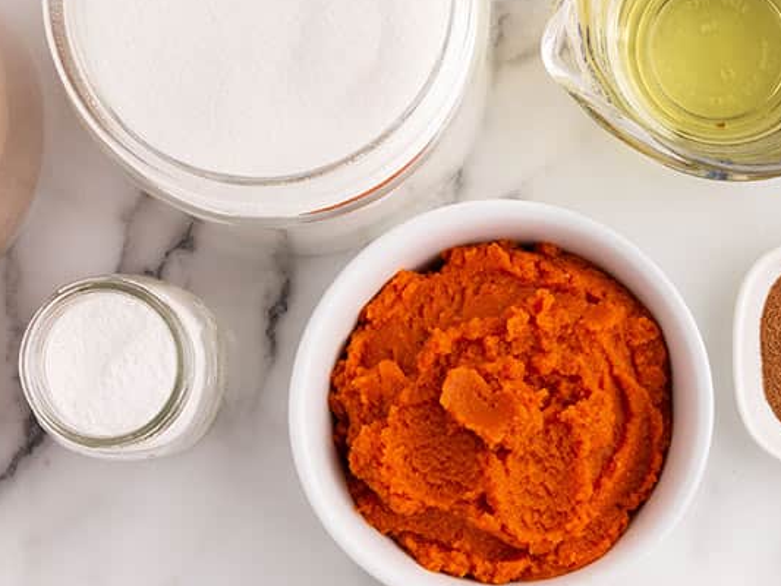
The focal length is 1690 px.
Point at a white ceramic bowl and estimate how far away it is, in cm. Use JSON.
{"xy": [424, 252], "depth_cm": 44.9}
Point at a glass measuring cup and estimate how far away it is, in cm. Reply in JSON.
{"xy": [749, 9], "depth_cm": 47.9}
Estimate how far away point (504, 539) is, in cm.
44.3
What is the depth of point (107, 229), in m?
0.495
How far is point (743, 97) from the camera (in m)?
0.476
